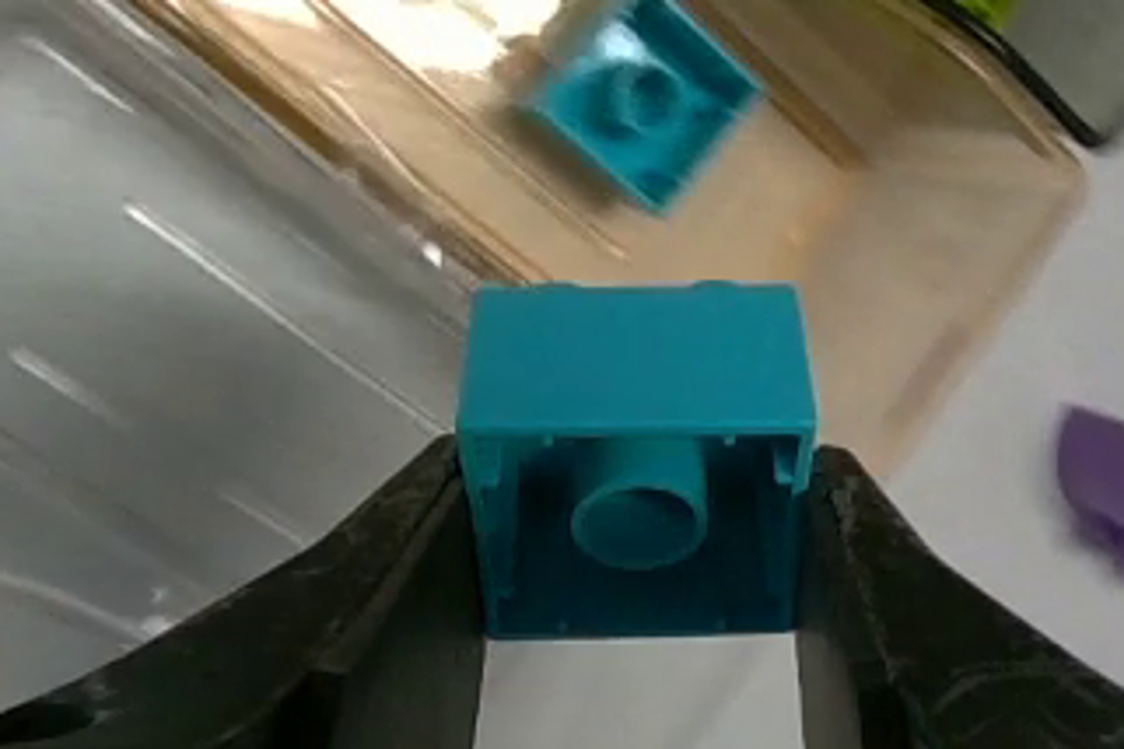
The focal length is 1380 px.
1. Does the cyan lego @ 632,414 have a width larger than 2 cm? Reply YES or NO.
YES
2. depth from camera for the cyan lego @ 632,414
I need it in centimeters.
12.3 cm
